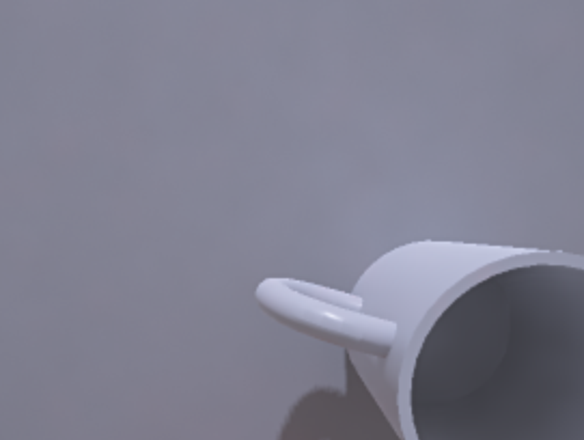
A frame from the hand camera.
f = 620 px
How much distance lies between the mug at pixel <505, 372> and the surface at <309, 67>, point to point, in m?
about 0.135 metres
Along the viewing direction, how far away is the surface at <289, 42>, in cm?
about 24.0 centimetres
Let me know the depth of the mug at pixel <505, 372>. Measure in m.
about 0.231 metres
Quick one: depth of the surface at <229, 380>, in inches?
about 9.3 inches
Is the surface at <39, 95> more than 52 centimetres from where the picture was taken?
nope
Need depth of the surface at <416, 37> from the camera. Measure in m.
about 0.243 metres
